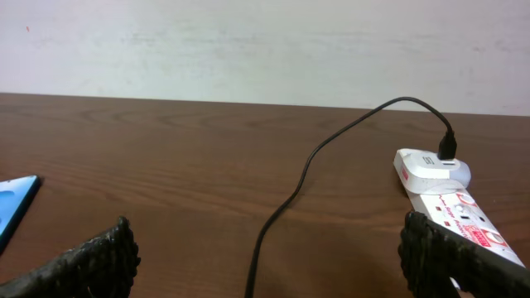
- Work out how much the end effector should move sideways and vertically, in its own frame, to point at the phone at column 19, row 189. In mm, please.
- 338 mm to the left, then 134 mm down
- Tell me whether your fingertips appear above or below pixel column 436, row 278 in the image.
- above
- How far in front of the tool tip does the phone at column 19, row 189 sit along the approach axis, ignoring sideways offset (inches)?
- 9.4 in
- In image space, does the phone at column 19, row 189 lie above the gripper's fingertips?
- yes
